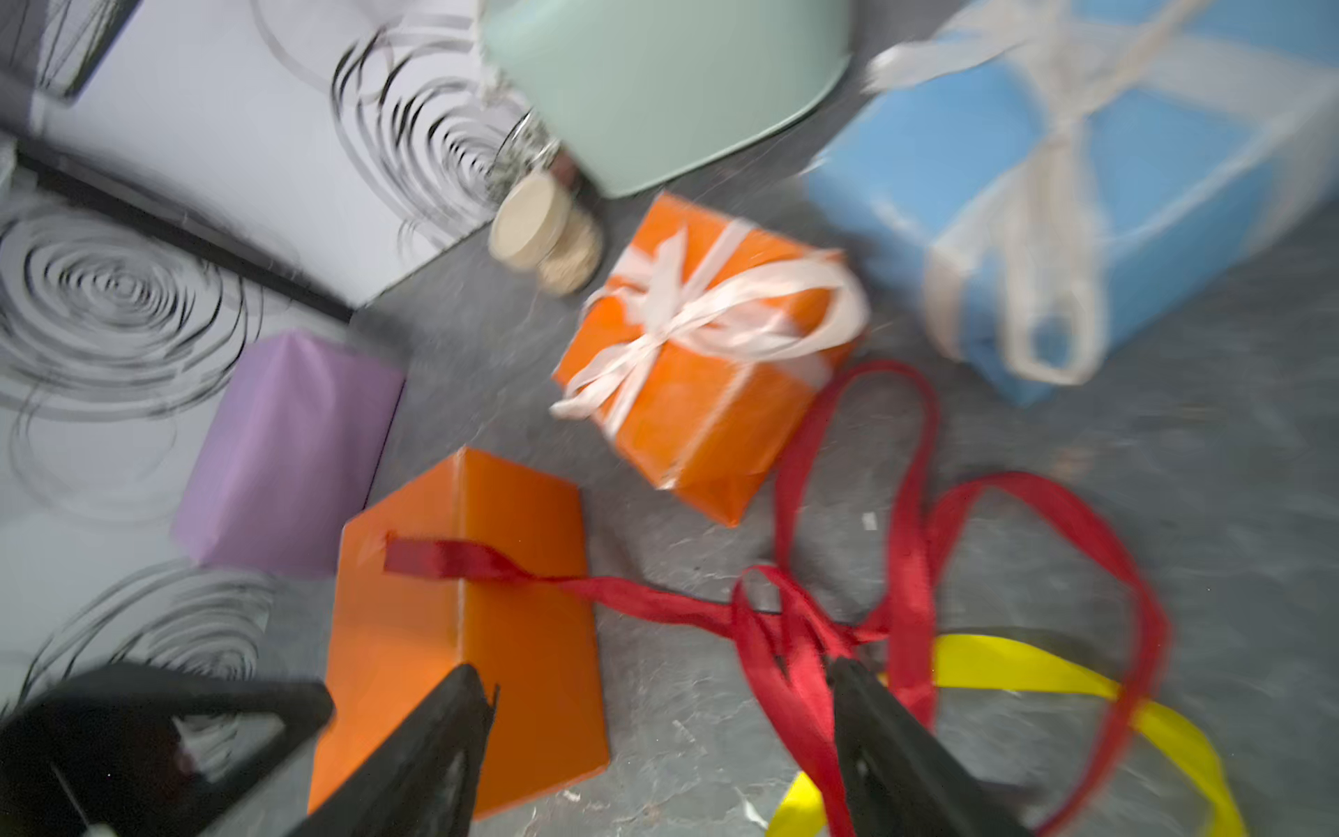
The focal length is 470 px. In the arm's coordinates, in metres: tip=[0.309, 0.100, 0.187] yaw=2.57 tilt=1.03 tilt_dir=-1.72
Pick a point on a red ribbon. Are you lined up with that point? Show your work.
Red ribbon: pixel (788, 640)
Where the gripper would land if it went straight down: (861, 664)
Offset right in the image ≈ -0.034 m
Offset up in the image ≈ 0.010 m
Image right, in the arm's axes = (cos(yaw), sin(yaw)) = (cos(2.57), sin(2.57)) = (-0.841, 0.541)
Image up, in the arm's axes = (-sin(yaw), cos(yaw)) = (-0.541, -0.841)
Move = offset right × image right + offset up × image up = -0.034 × (-0.841, 0.541) + 0.010 × (-0.541, -0.841) = (0.023, -0.027) m
New position = tip + move = (0.309, 0.100) + (0.023, -0.027) = (0.332, 0.073) m
Length of the move = √(0.023² + (-0.027)²) = 0.035 m
Lined up (within 0.02 m)? 0.035 ≥ 0.02, so no
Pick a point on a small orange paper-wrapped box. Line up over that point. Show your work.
Small orange paper-wrapped box: pixel (727, 315)
Where the gripper would land if it went straight down: (861, 664)
Offset right in the image ≈ -0.018 m
Offset up in the image ≈ 0.145 m
Image right, in the arm's axes = (cos(yaw), sin(yaw)) = (cos(2.57), sin(2.57)) = (-0.841, 0.541)
Image up, in the arm's axes = (-sin(yaw), cos(yaw)) = (-0.541, -0.841)
Move = offset right × image right + offset up × image up = -0.018 × (-0.841, 0.541) + 0.145 × (-0.541, -0.841) = (-0.063, -0.132) m
New position = tip + move = (0.309, 0.100) + (-0.063, -0.132) = (0.246, -0.032) m
Length of the move = √((-0.063)² + (-0.132)²) = 0.146 m
Lined up already (within 0.02 m)? 0.146 ≥ 0.02, so no
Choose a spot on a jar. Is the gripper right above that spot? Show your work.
Jar: pixel (546, 236)
Where the gripper would land if it went straight down: (861, 664)
Offset right in the image ≈ -0.182 m
Offset up in the image ≈ 0.293 m
Image right, in the arm's axes = (cos(yaw), sin(yaw)) = (cos(2.57), sin(2.57)) = (-0.841, 0.541)
Image up, in the arm's axes = (-sin(yaw), cos(yaw)) = (-0.541, -0.841)
Move = offset right × image right + offset up × image up = -0.182 × (-0.841, 0.541) + 0.293 × (-0.541, -0.841) = (-0.005, -0.345) m
New position = tip + move = (0.309, 0.100) + (-0.005, -0.345) = (0.304, -0.245) m
Length of the move = √((-0.005)² + (-0.345)²) = 0.345 m
Lined up (within 0.02 m)? 0.345 ≥ 0.02, so no
